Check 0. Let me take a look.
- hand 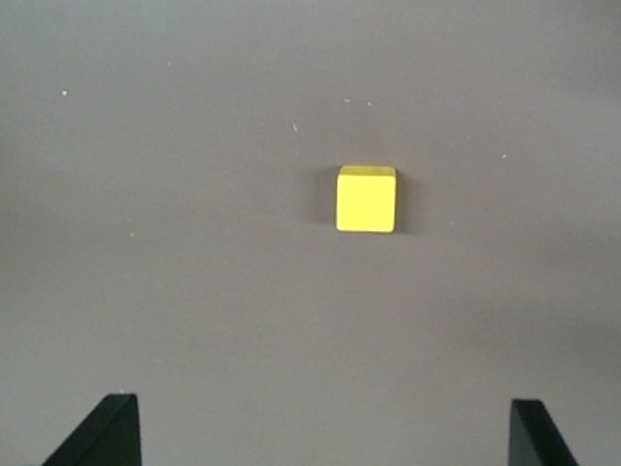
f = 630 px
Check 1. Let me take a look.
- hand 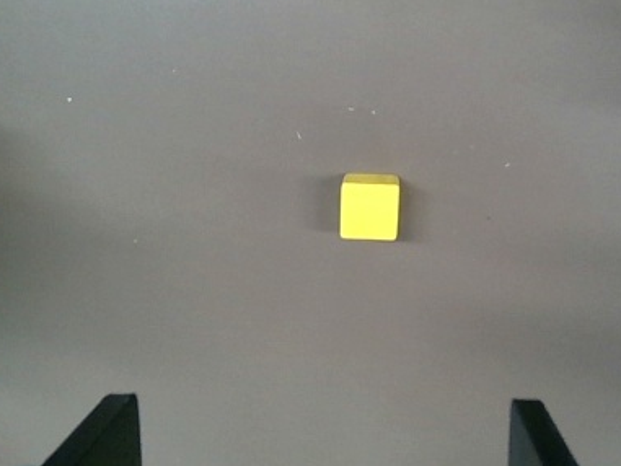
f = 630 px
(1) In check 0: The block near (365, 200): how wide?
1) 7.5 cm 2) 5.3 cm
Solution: 2
